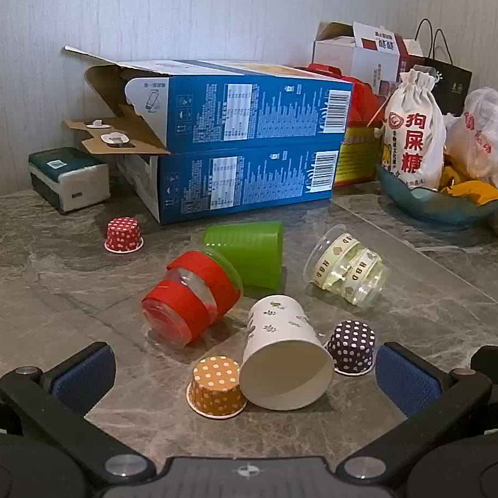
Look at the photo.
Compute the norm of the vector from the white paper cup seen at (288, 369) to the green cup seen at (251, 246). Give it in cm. 15.2 cm
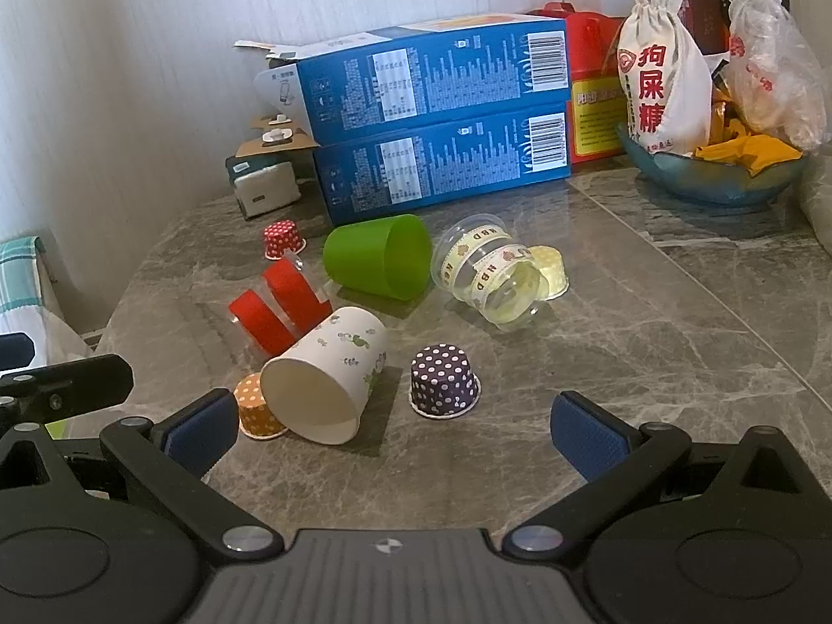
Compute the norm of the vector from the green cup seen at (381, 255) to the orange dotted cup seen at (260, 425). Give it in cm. 16.2 cm
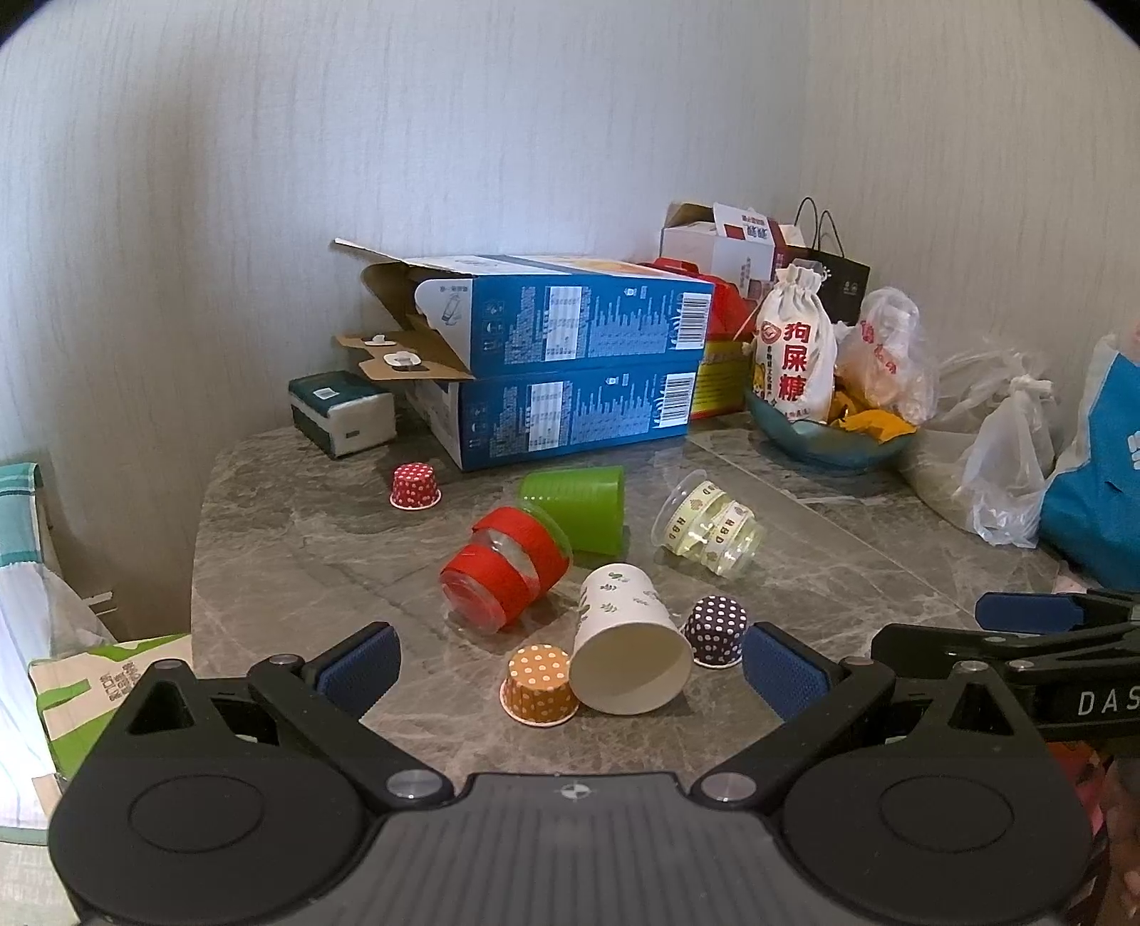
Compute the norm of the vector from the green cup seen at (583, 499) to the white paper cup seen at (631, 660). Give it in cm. 15.2 cm
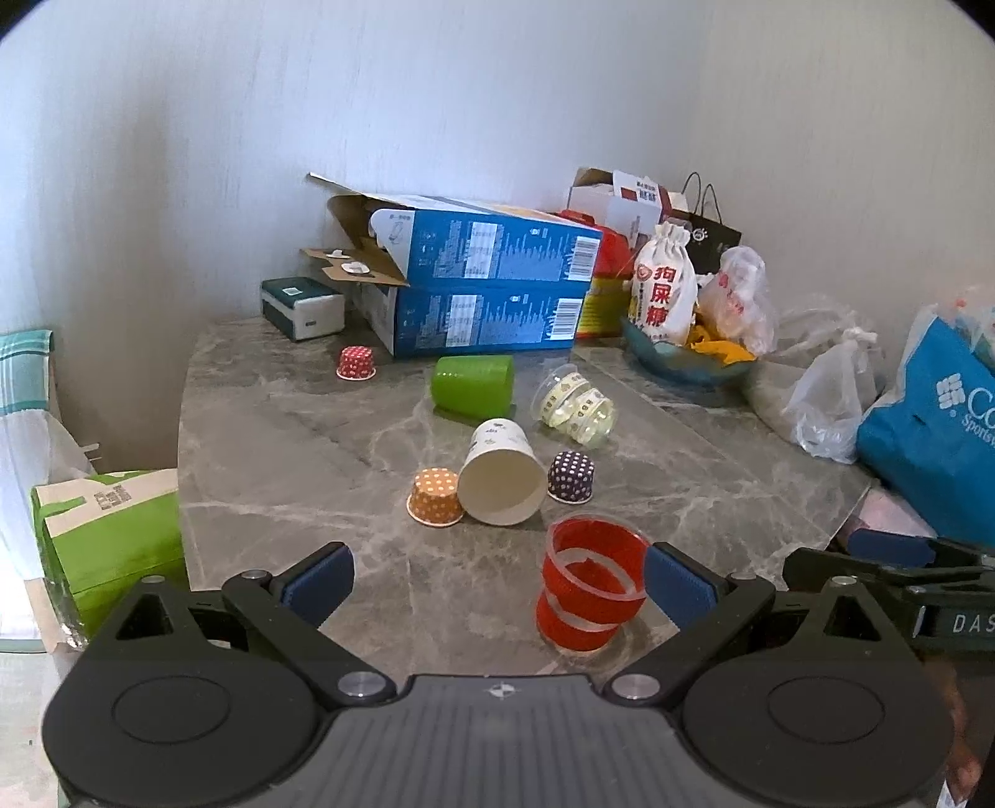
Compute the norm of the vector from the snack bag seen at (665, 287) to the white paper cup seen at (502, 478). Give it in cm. 44.9 cm
